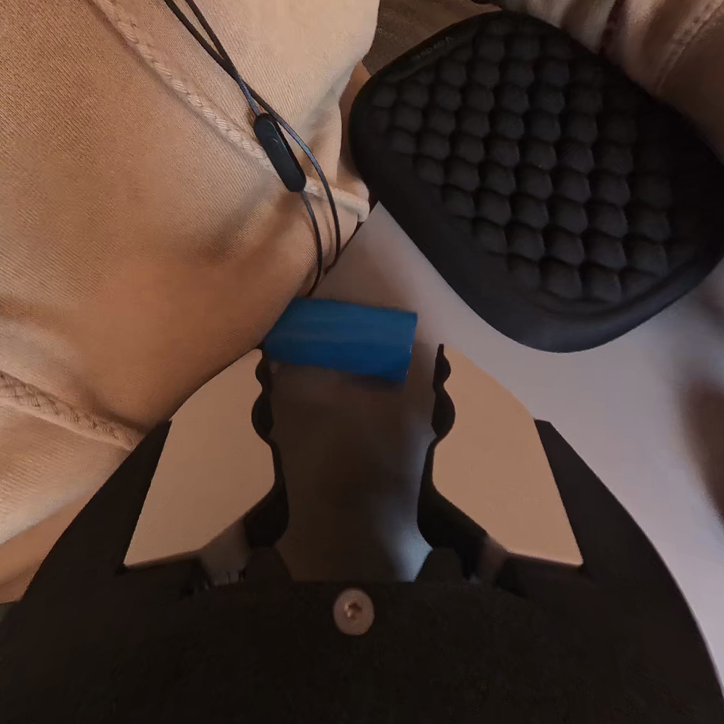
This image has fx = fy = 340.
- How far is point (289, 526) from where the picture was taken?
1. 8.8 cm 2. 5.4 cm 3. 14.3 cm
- 3. 14.3 cm
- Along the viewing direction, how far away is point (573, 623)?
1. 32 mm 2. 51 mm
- 2. 51 mm
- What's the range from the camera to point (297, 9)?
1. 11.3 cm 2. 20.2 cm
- 1. 11.3 cm
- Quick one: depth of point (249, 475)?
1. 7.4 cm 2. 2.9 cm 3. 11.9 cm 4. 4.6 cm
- 1. 7.4 cm
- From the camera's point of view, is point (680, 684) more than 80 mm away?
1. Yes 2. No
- 2. No
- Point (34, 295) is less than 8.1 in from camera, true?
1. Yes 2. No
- 1. Yes
